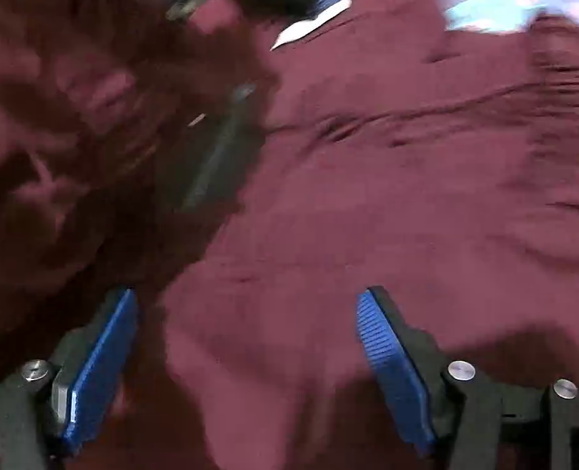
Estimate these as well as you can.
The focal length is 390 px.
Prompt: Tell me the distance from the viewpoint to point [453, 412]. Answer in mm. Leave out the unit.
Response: 70

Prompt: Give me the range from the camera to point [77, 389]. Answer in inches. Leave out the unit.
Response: 2.7

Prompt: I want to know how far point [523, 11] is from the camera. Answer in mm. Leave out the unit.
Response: 179

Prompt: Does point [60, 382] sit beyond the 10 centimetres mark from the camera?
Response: no

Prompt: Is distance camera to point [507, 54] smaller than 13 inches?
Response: yes

